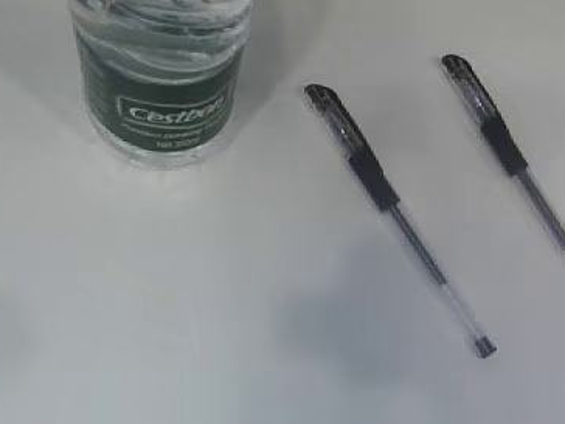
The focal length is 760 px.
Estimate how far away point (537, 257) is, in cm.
37.4
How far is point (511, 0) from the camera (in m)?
0.40
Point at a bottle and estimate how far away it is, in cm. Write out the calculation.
Position in the image: (160, 36)
Opposite edges: (83, 70), (236, 70)
Apparent size = 236 - 83 = 153 px
True size ≈ 5.3 cm
Distance from the camera = focal length · true size / apparent size = 760 · 5.3 / 153 = 26.3 cm
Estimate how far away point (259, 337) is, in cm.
32.9
